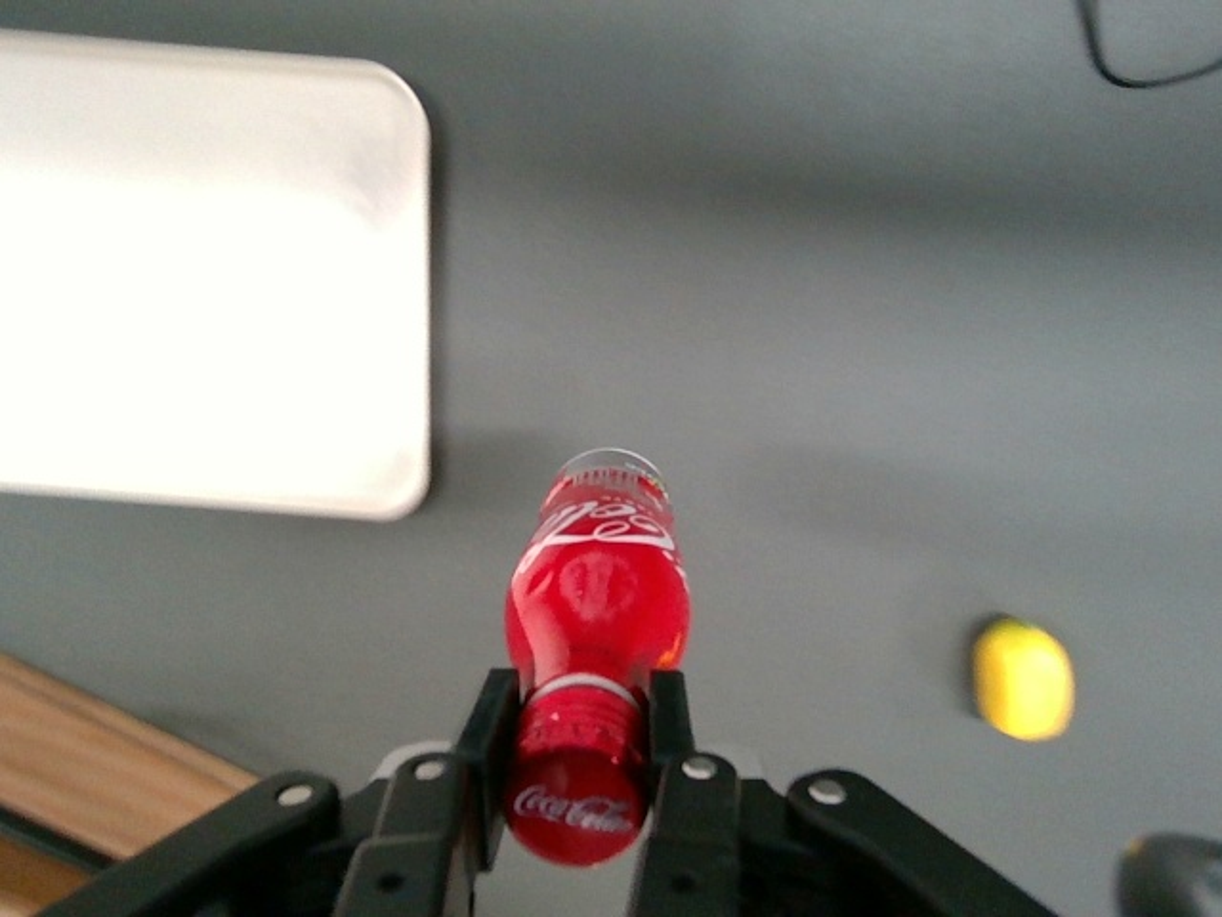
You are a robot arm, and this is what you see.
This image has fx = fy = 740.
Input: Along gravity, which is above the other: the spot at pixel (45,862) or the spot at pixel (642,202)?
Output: spot at pixel (45,862)
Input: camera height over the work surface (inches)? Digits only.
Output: 17.7
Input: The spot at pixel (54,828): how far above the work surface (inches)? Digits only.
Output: 3.6
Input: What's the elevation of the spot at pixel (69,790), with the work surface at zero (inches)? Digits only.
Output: 2.6
